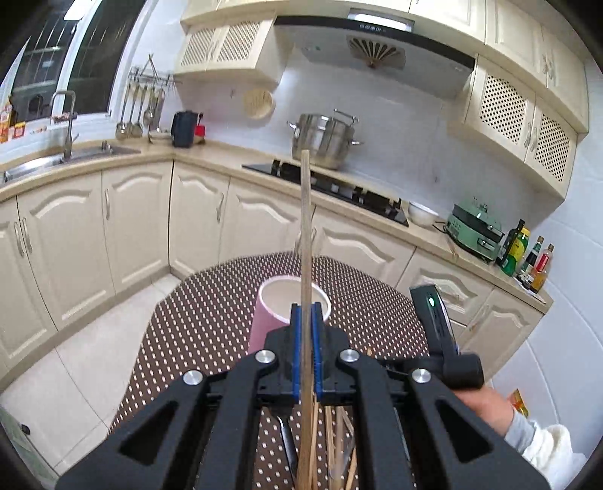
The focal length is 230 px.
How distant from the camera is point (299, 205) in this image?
0.871 meters

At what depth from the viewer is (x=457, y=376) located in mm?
126

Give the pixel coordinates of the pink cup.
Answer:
(279,313)

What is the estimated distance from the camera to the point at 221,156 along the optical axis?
1121 millimetres

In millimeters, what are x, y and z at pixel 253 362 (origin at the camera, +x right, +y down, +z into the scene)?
(-17, 36, 70)

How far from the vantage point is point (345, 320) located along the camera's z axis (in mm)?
395

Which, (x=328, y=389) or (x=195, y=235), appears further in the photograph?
(x=195, y=235)

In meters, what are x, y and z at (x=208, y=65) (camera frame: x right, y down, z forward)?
(-0.591, -1.159, 1.000)

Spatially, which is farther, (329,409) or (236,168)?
(236,168)

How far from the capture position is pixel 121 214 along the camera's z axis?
2.694 feet

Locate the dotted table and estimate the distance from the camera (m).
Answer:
[211,320], 0.311 m

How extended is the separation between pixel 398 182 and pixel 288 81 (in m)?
0.940

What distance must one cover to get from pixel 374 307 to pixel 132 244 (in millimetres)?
1150

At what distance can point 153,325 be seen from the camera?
0.864 feet

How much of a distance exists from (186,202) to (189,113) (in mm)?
565

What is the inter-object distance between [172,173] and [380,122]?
3.870 ft

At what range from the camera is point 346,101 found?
1141 millimetres

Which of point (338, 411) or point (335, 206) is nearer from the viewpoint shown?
point (338, 411)

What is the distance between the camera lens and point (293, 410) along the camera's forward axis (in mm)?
226
